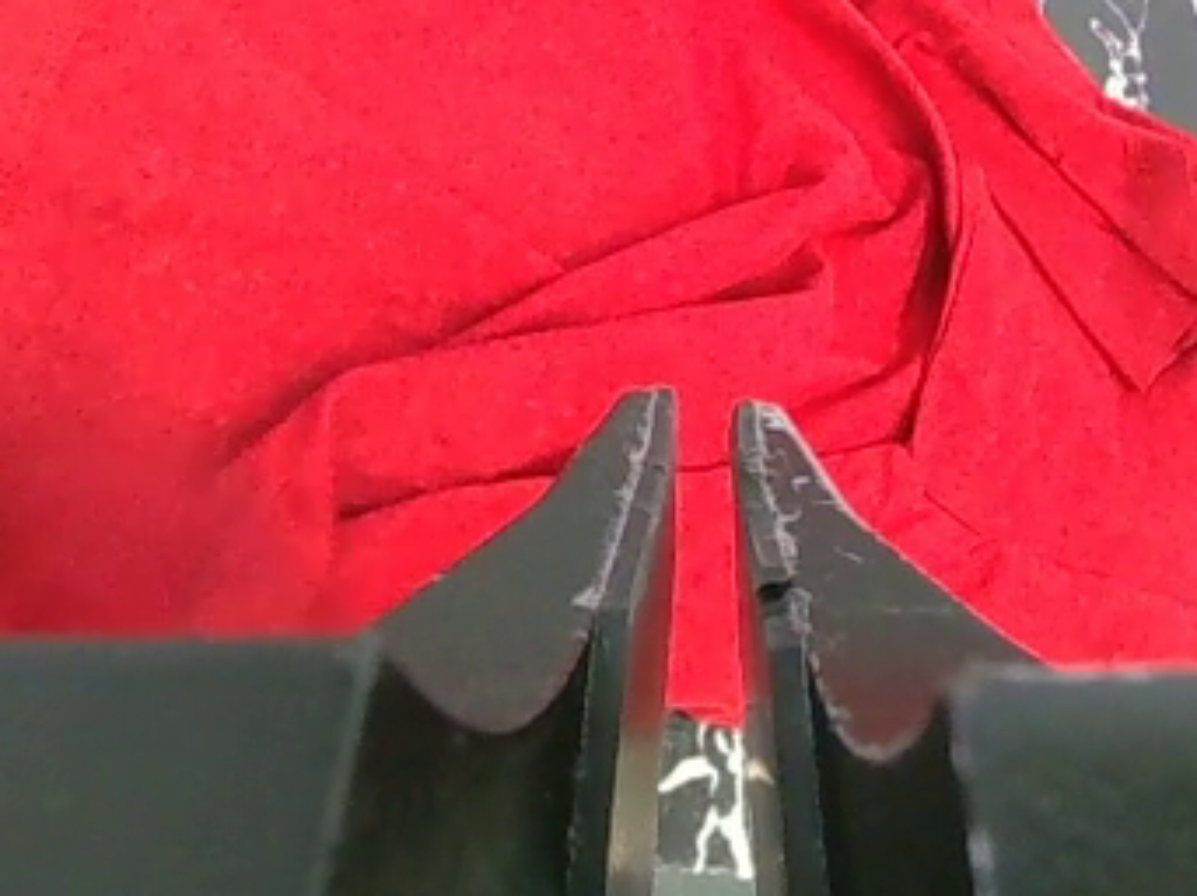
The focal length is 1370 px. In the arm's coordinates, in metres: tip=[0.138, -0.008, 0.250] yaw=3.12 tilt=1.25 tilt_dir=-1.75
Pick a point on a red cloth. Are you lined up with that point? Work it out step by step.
Red cloth: pixel (348, 155)
Spot straight below the gripper: (320, 618)
Gap right in the picture ≈ -0.007 m (measured parallel to the ground, though from here the point appears right of the landing spot)
Gap up in the picture ≈ 0.129 m
Picture right, in the arm's axes = (cos(yaw), sin(yaw)) = (cos(3.12), sin(3.12)) = (-1.000, 0.022)
Picture up, in the arm's axes = (-sin(yaw), cos(yaw)) = (-0.022, -1.000)
Move = gap right * picture right + gap up * picture up = -0.007 * (-1.000, 0.022) + 0.129 * (-0.022, -1.000) = (0.004, -0.129) m
New position = tip + move = (0.138, -0.008) + (0.004, -0.129) = (0.142, -0.137) m
Length of the move = sqrt(0.004^2 + (-0.129)^2) = 0.129 m
Lined up (within 0.02 m)? 0.129 >= 0.02, so no
